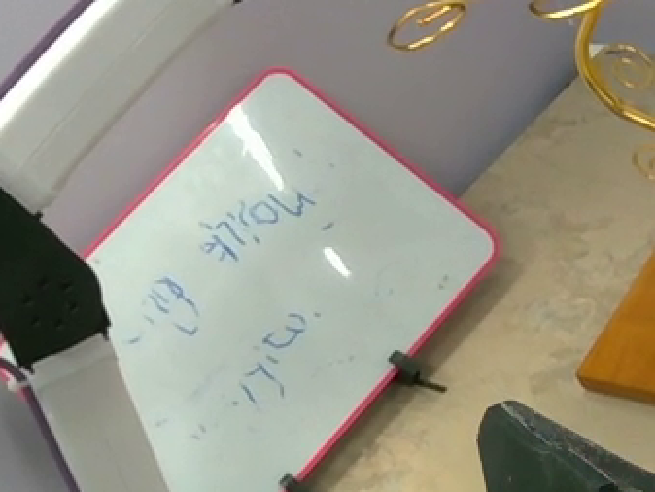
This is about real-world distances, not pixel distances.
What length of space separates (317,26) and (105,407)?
0.52 m

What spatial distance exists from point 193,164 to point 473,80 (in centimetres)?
37.3

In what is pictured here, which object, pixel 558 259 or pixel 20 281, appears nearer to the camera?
pixel 20 281

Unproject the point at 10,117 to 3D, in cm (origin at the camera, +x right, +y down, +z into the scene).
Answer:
(-17.4, -7.0, 45.5)

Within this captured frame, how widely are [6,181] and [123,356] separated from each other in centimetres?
34.2

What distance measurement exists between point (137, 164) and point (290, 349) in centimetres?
23.9

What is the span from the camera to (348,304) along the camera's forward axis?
2.627 ft

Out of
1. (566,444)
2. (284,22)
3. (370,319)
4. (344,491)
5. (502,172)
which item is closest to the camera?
(566,444)

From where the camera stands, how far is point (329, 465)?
0.78m

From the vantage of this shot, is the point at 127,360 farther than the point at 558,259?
No

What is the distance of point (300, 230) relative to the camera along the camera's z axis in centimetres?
82.0

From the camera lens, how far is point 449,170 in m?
1.04

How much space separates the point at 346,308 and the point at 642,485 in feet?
2.28

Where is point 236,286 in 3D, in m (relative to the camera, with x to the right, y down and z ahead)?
(-0.088, 0.040, 0.799)

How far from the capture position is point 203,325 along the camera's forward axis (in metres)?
0.78

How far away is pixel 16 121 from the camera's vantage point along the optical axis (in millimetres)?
456

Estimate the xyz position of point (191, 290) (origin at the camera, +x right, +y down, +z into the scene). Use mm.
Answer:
(-130, 43, 794)

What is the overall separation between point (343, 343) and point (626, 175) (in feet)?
1.06

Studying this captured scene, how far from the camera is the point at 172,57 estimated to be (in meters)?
0.49

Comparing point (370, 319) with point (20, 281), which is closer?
point (20, 281)

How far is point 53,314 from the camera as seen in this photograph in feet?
1.58

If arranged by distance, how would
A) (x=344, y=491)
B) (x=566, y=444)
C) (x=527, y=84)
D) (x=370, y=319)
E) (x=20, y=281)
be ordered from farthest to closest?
(x=527, y=84)
(x=370, y=319)
(x=344, y=491)
(x=20, y=281)
(x=566, y=444)

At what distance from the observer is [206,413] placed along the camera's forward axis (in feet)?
2.49
